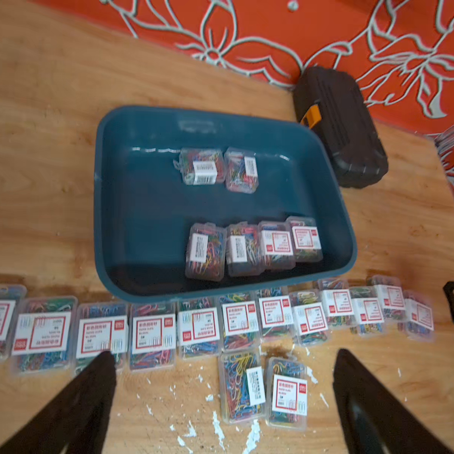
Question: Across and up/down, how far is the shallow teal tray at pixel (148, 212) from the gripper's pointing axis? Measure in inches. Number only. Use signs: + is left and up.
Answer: 4.3, -2.7

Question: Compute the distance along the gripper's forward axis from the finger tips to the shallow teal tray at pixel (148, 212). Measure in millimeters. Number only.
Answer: 270

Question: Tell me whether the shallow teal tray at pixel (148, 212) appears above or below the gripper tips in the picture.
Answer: above

